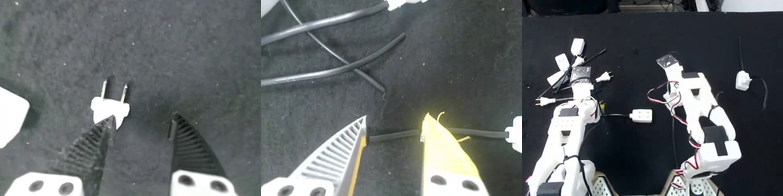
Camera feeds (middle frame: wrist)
camera to the black cloth table at (456, 61) distance pls
(in cm)
Answer:
Roughly 15.2 centimetres.
What depth would a depth sensor at the camera report for the spot at pixel (492, 20) in cm?
Answer:
About 15.2 centimetres.
The black cloth table at (456, 61) and the spot at pixel (359, 16): distance in cm?
Answer:
It comes to 8.4 centimetres.
Does the gap between the lens and the spot at pixel (452, 25) exceed 6 centimetres?
Answer:
Yes.
How much distance separates the camera from the spot at pixel (311, 75) in cm?
Answer:
Somewhere near 14.2 centimetres.
